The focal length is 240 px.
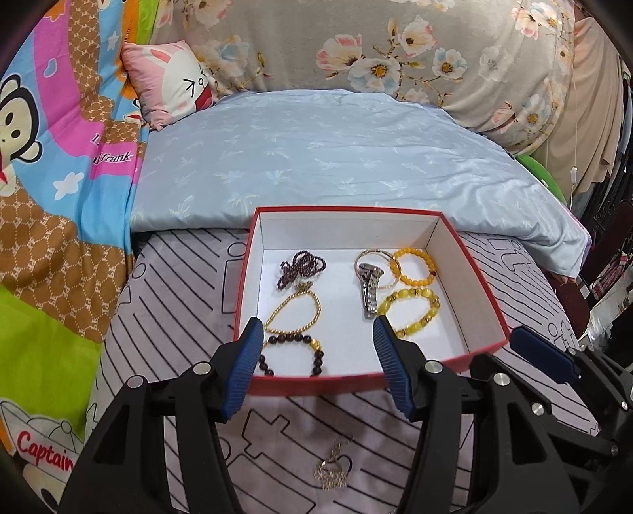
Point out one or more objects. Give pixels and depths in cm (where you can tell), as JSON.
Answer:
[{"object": "yellow bead bracelet", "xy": [410, 310]}, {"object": "thin gold necklace", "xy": [332, 467]}, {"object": "dark bead bracelet", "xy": [293, 354]}, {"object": "cartoon blanket", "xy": [52, 198]}, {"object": "folded light blue quilt", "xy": [317, 158], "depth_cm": 41.4}, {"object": "silver watch", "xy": [370, 291], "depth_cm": 25.7}]

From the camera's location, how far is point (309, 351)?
213 millimetres

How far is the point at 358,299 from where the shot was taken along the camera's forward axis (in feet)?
0.842

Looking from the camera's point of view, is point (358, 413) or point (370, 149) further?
point (370, 149)

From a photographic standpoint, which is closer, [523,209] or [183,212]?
[183,212]

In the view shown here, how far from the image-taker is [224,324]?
0.735 ft

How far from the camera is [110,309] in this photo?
0.805 ft

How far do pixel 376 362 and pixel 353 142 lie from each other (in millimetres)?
453

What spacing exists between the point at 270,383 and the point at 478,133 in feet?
4.228

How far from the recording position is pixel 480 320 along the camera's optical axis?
199 millimetres

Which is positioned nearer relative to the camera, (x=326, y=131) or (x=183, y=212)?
(x=183, y=212)

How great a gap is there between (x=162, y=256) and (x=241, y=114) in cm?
55.3

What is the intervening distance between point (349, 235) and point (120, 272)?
0.320 meters

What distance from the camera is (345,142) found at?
0.485m

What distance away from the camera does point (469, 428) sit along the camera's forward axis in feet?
0.505

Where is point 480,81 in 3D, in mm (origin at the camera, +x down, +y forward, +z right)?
(-780, 675, 729)

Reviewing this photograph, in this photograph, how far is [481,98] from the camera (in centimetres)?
73.0

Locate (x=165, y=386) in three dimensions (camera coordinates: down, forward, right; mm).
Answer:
(47, 66, -55)
